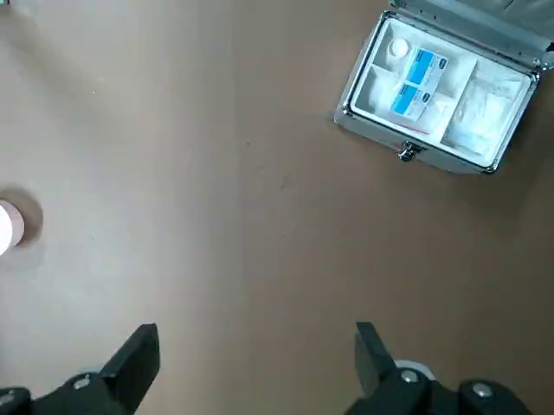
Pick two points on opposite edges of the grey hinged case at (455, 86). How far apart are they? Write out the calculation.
True size: about 27.5 cm
Endpoints: (346, 86), (536, 86)
Apparent size = 536 - 346 = 190 px
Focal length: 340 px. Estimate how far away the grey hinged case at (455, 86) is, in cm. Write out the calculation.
Distance from the camera = focal length * true size / apparent size = 340 * 27.5 / 190 = 49.2 cm
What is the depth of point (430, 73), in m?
0.485
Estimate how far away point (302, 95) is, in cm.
60.6
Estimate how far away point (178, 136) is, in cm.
62.0
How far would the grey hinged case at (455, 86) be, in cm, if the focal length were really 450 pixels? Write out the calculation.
Distance from the camera = focal length * true size / apparent size = 450 * 27.5 / 190 = 65.1 cm
